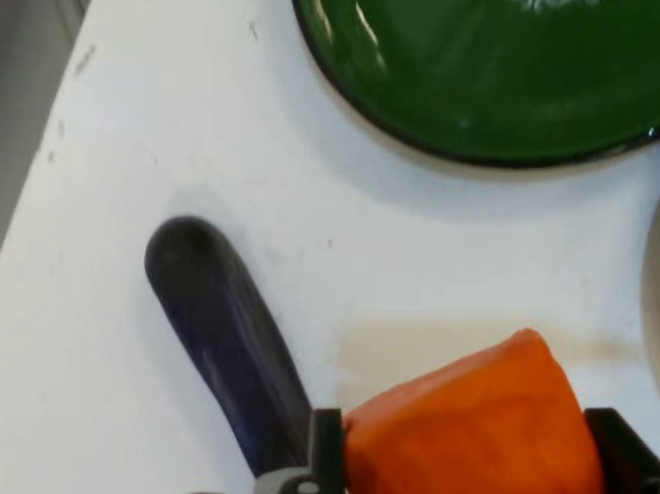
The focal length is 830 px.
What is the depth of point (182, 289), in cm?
37.8
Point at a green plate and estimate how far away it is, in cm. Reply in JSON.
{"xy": [518, 73], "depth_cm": 37.0}
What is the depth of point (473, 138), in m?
0.359
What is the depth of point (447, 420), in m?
0.169
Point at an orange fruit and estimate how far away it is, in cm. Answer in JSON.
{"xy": [477, 463], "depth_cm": 16.4}
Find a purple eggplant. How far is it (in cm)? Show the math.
Position in the image: (223, 340)
Edge pixels: (194, 364), (275, 323)
Size in pixels = √((275 - 194)² + (364 - 323)²) = 91 px
True size ≈ 4.3 cm
Depth = focal length · true size / size in pixels = 830 · 4.3 / 91 = 39.2 cm
